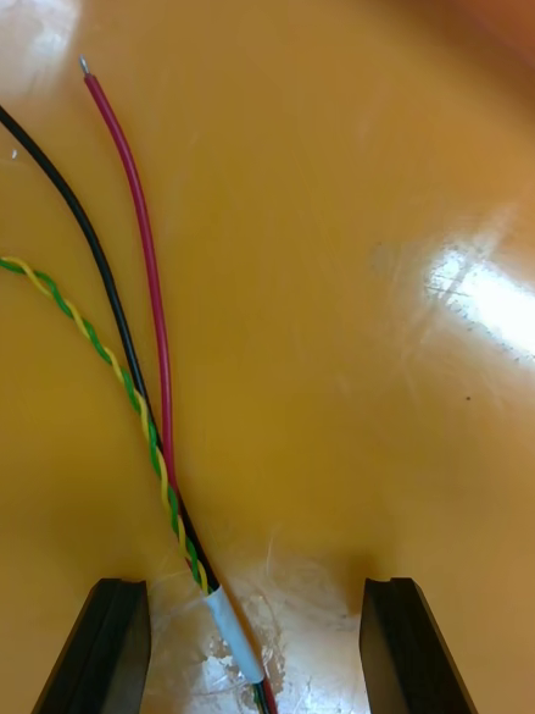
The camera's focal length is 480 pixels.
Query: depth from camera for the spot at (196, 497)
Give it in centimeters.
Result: The camera is 9.9 centimeters from the spot at (196, 497).
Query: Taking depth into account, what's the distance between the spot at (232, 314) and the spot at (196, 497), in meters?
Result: Somewhere around 0.038 meters.
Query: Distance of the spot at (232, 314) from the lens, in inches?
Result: 3.6 inches, roughly.
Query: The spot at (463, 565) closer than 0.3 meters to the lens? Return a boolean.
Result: True
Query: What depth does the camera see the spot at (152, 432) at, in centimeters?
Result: About 9.3 centimeters from the camera.
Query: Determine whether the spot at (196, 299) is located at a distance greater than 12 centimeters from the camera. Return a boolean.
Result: False
